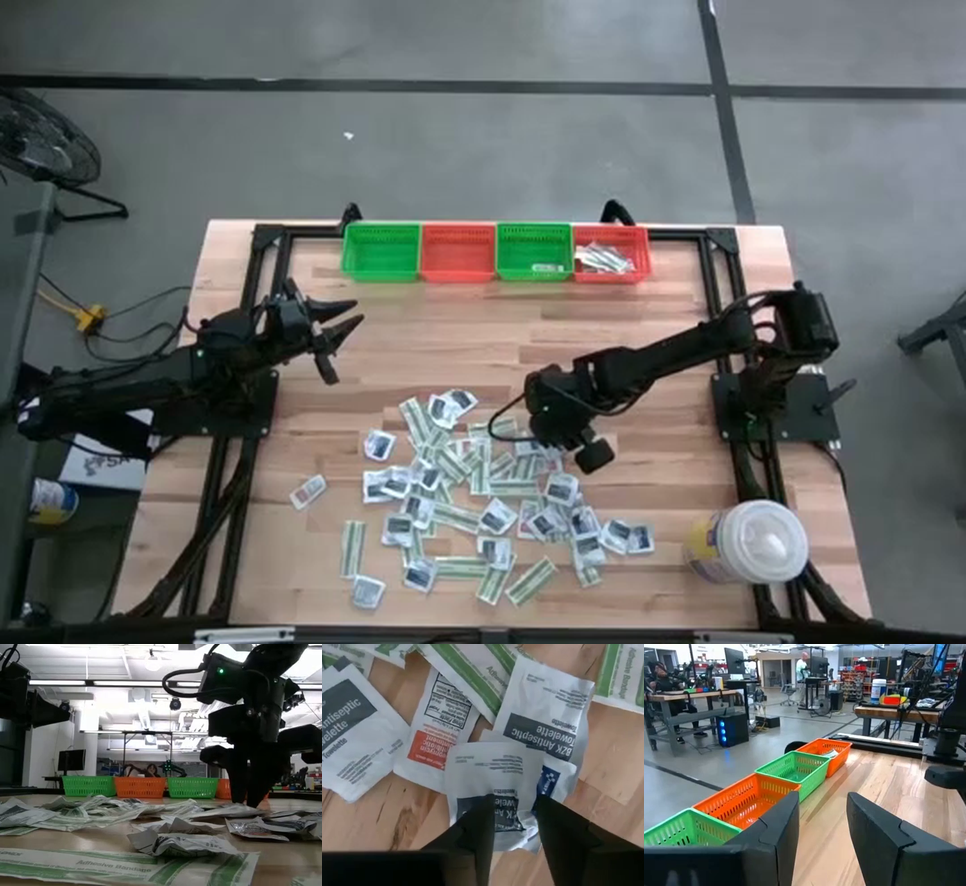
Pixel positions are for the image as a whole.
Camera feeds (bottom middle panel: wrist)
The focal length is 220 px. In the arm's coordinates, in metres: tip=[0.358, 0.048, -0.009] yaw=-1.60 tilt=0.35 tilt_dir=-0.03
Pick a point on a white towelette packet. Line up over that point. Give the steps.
White towelette packet: pixel (493, 770)
Going straight down, the gripper lands at: (518, 802)
Gap right in the image ≈ -0.012 m
Gap up in the image ≈ 0.016 m
Image right, in the arm's axes = (cos(yaw), sin(yaw)) = (cos(-1.60), sin(-1.60)) = (-0.029, -1.000)
Image up, in the arm's axes = (-sin(yaw), cos(yaw)) = (1.000, -0.029)
Move = gap right * image right + gap up * image up = -0.012 * (-0.029, -1.000) + 0.016 * (1.000, -0.029) = (0.016, 0.012) m
Target = tip + move = (0.358, 0.048) + (0.016, 0.012) = (0.374, 0.060) m
Length of the move = sqrt(0.016^2 + 0.012^2) = 0.02000 m
Lined up already (within 0.02 m)? 0.02000 >= 0.02, so no
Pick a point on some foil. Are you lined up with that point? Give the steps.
Foil: pixel (529, 827)
Going straight down, the gripper lands at: (518, 802)
Gap right in the image ≈ 0.004 m
Gap up in the image ≈ -0.010 m
Image right, in the arm's axes = (cos(yaw), sin(yaw)) = (cos(-1.60), sin(-1.60)) = (-0.029, -1.000)
Image up, in the arm's axes = (-sin(yaw), cos(yaw)) = (1.000, -0.029)
Move = gap right * image right + gap up * image up = 0.004 * (-0.029, -1.000) + (-0.010) * (1.000, -0.029) = (-0.010, -0.004) m
Target = tip + move = (0.358, 0.048) + (-0.010, -0.004) = (0.348, 0.044) m
Length of the move = sqrt((-0.010)^2 + (-0.004)^2) = 0.011 m
Lined up (within 0.02 m)? 0.011 < 0.02, so yes
